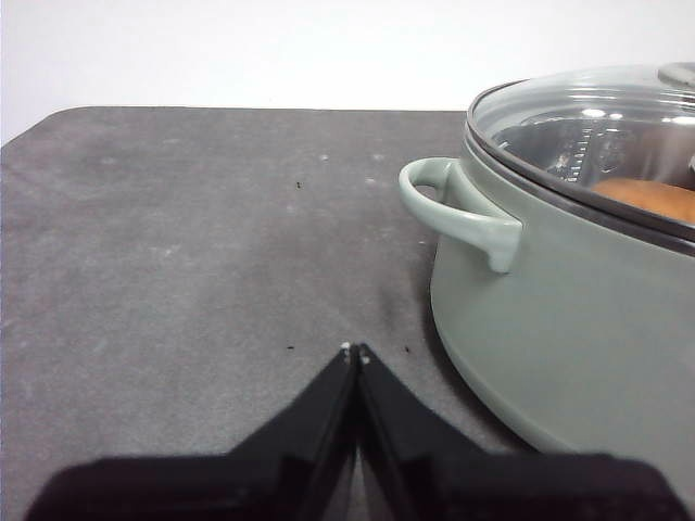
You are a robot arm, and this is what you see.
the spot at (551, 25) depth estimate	0.695 m
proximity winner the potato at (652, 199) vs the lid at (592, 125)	the potato
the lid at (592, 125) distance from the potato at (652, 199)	0.076 m
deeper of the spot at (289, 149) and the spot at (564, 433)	the spot at (289, 149)
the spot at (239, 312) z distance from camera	0.331 m
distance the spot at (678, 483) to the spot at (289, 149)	0.501 m
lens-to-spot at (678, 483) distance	0.189 m
